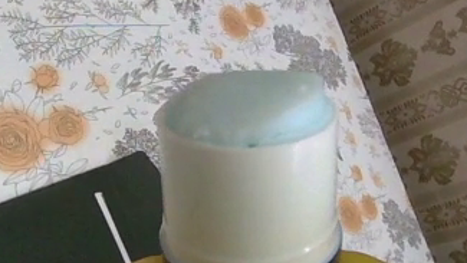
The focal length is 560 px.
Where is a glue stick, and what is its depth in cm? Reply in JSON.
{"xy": [250, 236], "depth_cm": 6.5}
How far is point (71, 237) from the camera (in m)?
0.370
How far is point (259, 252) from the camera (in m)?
0.066
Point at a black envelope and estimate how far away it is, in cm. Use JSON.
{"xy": [39, 246], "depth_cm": 35.3}
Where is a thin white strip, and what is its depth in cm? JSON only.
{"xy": [99, 197], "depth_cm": 39.6}
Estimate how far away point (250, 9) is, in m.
0.627
